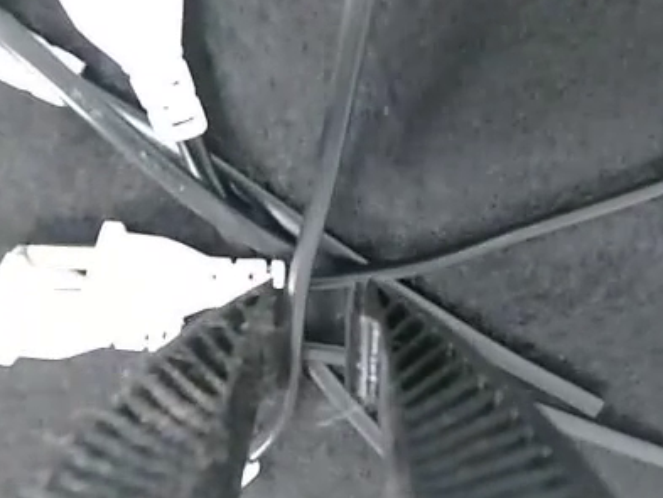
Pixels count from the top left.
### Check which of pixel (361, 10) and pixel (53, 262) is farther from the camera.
The farther one is pixel (53, 262).

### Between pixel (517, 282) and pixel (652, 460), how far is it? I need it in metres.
approx 0.05 m

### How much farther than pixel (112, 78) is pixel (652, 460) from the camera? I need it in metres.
Pixel (652, 460) sits 0.03 m further back.

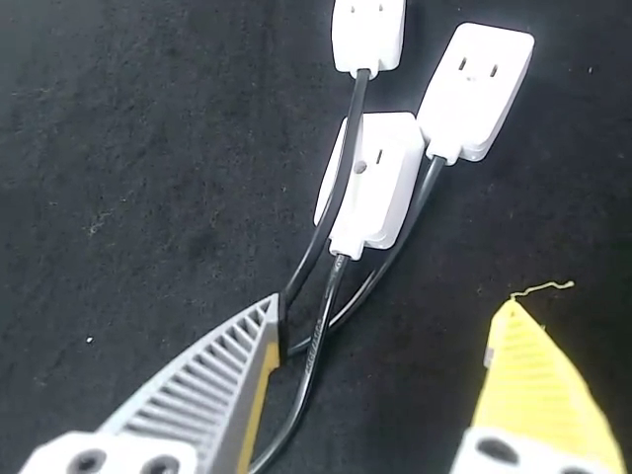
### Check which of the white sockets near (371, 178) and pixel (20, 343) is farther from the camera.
The farther one is pixel (20, 343).

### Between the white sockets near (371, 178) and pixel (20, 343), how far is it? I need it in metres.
approx 0.16 m

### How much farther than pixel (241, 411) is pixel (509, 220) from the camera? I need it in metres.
Pixel (509, 220) sits 0.07 m further back.

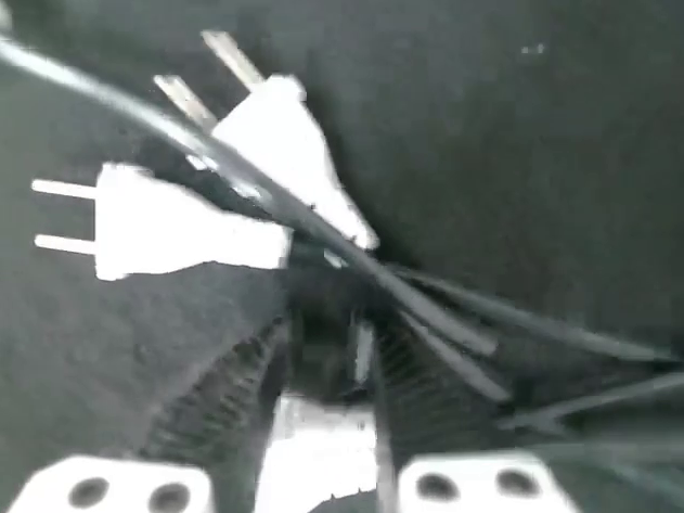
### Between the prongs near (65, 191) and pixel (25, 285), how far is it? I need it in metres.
approx 0.03 m

